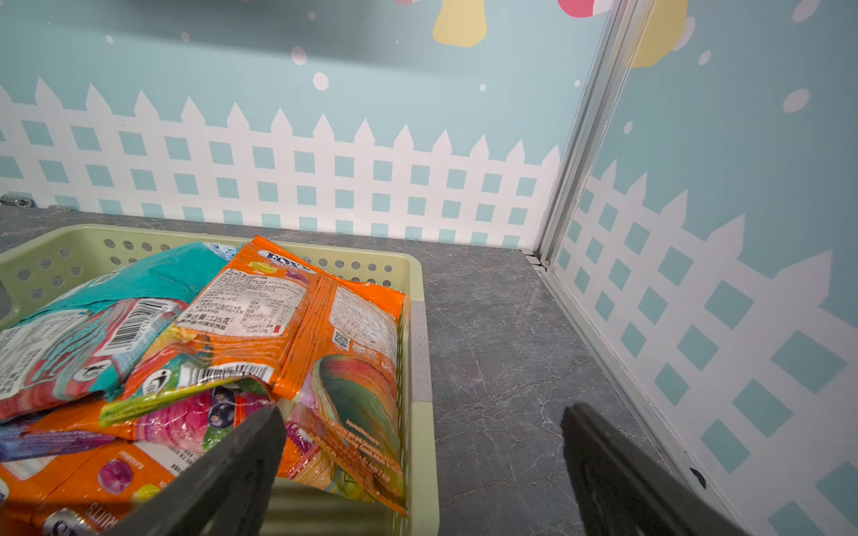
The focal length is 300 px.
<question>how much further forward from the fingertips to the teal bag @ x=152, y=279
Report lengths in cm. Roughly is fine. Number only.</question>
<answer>10</answer>
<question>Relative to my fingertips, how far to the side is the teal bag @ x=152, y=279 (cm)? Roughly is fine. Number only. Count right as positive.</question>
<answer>-17</answer>
